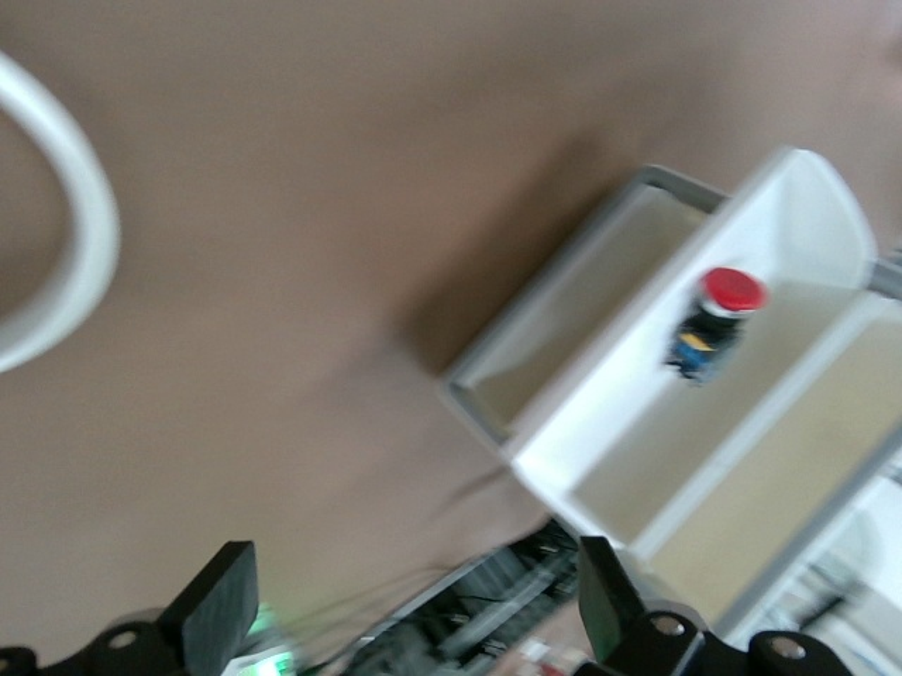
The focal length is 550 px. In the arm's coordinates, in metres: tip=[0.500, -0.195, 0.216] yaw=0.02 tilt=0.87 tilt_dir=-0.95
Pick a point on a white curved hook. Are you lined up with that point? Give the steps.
White curved hook: pixel (79, 280)
Spot straight below the gripper: (207, 227)
Offset right in the image ≈ -0.067 m
Offset up in the image ≈ -0.003 m
Image right, in the arm's axes = (cos(yaw), sin(yaw)) = (cos(0.02), sin(0.02)) = (1.000, 0.020)
Image up, in the arm's axes = (-sin(yaw), cos(yaw)) = (-0.020, 1.000)
Move = offset right * image right + offset up * image up = -0.067 * (1.000, 0.020) + (-0.003) * (-0.020, 1.000) = (-0.067, -0.004) m
New position = tip + move = (0.500, -0.195) + (-0.067, -0.004) = (0.433, -0.199) m
Length of the move = sqrt((-0.067)^2 + (-0.004)^2) = 0.067 m
Lined up (within 0.02 m)? 0.067 >= 0.02, so no
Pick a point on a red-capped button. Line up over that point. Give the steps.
Red-capped button: pixel (734, 289)
Spot straight below the gripper: (207, 227)
Offset right in the image ≈ 0.263 m
Offset up in the image ≈ -0.056 m
Image right, in the arm's axes = (cos(yaw), sin(yaw)) = (cos(0.02), sin(0.02)) = (1.000, 0.020)
Image up, in the arm's axes = (-sin(yaw), cos(yaw)) = (-0.020, 1.000)
Move = offset right * image right + offset up * image up = 0.263 * (1.000, 0.020) + (-0.056) * (-0.020, 1.000) = (0.264, -0.051) m
New position = tip + move = (0.500, -0.195) + (0.264, -0.051) = (0.764, -0.246) m
Length of the move = sqrt(0.264^2 + (-0.051)^2) = 0.269 m
Lined up before moving (within 0.02 m)? 0.269 >= 0.02, so no
